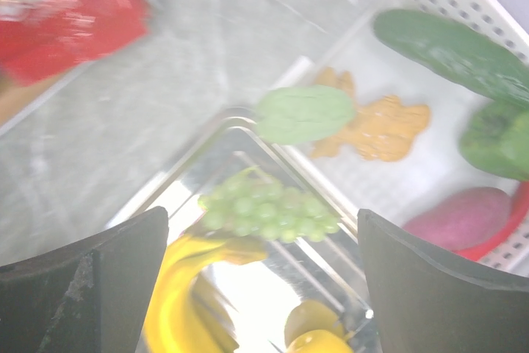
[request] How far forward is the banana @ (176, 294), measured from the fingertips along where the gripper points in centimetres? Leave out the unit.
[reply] 2.3
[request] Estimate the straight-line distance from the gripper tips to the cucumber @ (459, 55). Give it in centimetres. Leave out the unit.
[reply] 25.6
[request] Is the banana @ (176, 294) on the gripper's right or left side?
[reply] left
